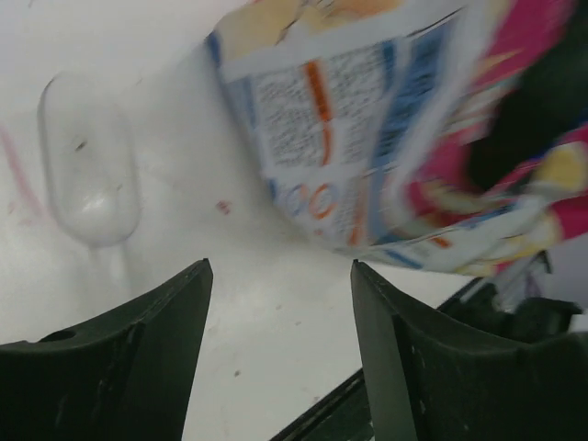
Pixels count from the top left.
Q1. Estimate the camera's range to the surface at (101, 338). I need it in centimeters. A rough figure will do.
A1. Roughly 7 cm from the viewpoint.

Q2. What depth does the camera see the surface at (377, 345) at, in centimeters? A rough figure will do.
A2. That's 11 cm.

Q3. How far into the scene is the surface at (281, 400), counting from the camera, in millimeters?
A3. The depth is 363 mm.

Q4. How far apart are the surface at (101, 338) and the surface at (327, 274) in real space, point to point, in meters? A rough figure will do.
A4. It comes to 0.34 m.

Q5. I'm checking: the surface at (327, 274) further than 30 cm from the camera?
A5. Yes

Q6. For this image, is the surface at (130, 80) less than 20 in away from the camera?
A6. Yes

